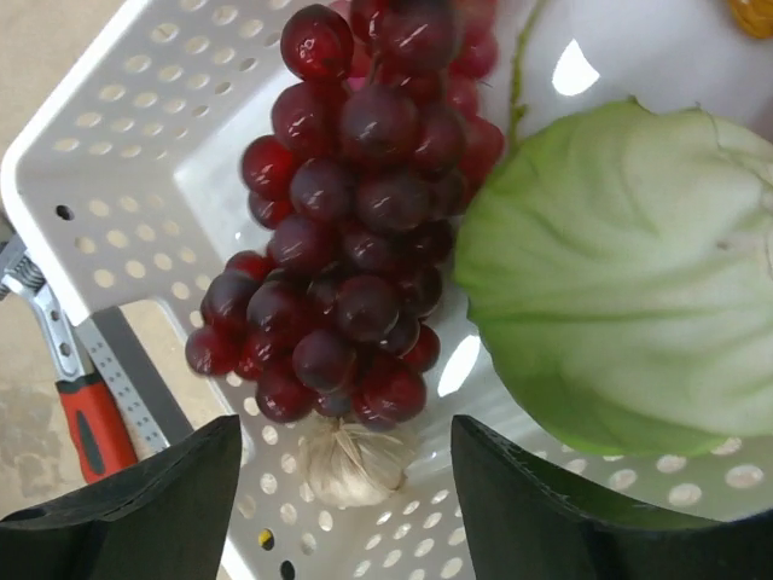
Straight-line range from the fingertips to the green cabbage: 8.8 centimetres.
From the end effector fingertips to the basket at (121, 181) it is 15.4 centimetres.
